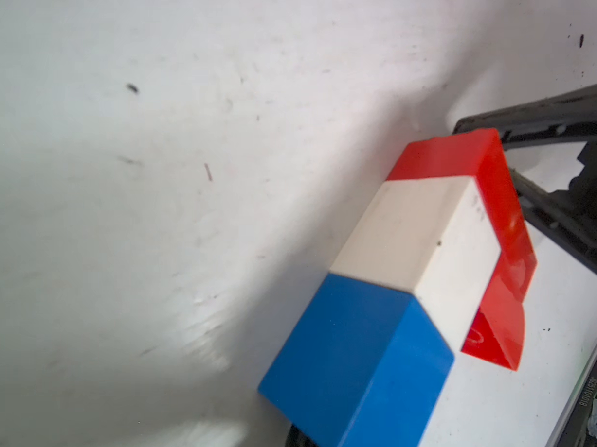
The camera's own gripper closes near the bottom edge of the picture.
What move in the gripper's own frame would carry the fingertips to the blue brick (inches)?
0.4 inches right, then 1.0 inches up, then 0.2 inches back

